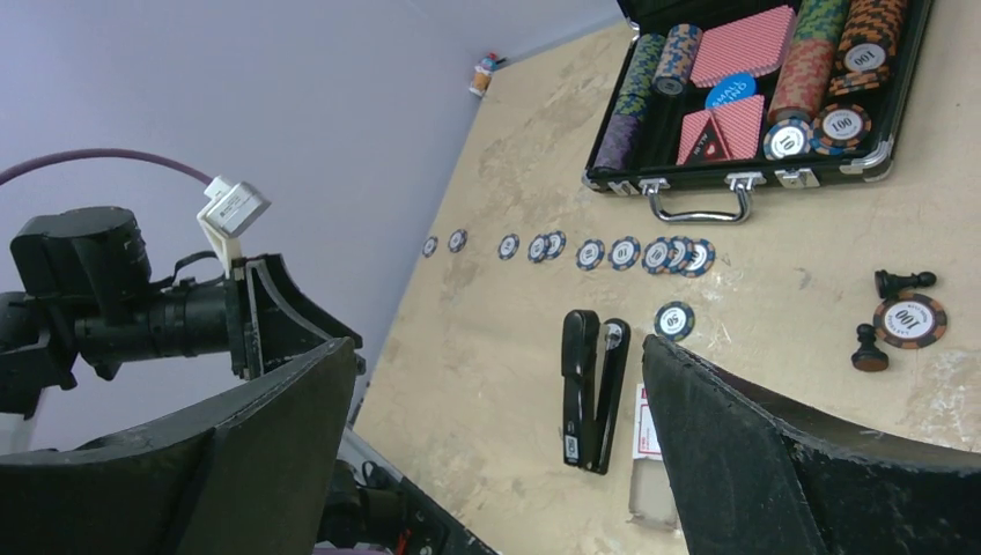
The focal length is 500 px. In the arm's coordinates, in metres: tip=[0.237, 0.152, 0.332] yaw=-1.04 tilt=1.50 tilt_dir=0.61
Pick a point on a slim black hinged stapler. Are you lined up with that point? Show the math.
Slim black hinged stapler: pixel (587, 411)
Spot straight below the gripper: (850, 528)
Offset right in the image ~ -0.165 m
Offset up in the image ~ 0.119 m
Image right, in the arm's axes = (cos(yaw), sin(yaw)) = (cos(-1.04), sin(-1.04)) = (0.506, -0.862)
Image up, in the arm's axes = (-sin(yaw), cos(yaw)) = (0.862, 0.506)
Move = offset right * image right + offset up * image up = -0.165 * (0.506, -0.862) + 0.119 * (0.862, 0.506) = (0.019, 0.202) m
Goal = tip + move = (0.237, 0.152) + (0.019, 0.202) = (0.256, 0.354) m
Length of the move = sqrt(0.019**2 + 0.202**2) = 0.203 m
Lined up (within 0.02 m)? 0.203 >= 0.02, so no
